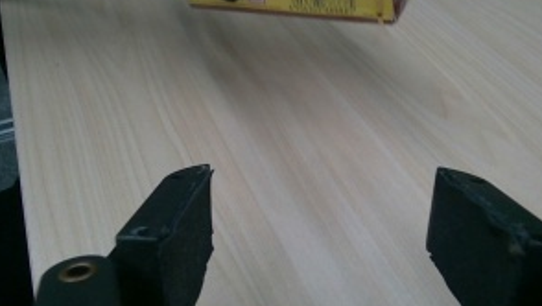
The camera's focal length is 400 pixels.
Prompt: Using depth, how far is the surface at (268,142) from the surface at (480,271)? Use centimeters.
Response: 16.1

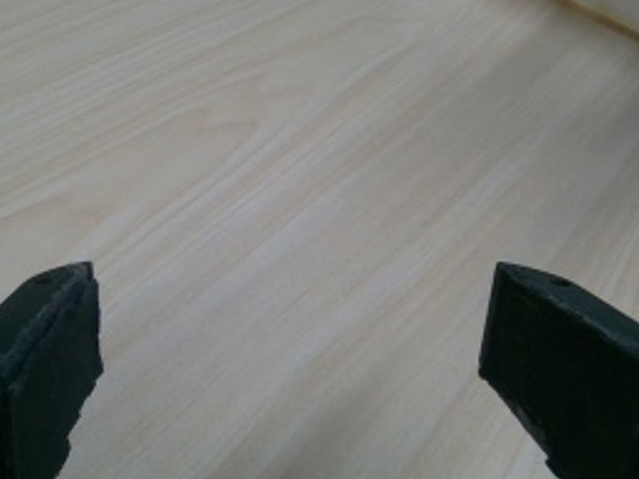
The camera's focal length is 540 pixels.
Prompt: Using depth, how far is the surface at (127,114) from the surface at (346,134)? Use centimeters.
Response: 9.8

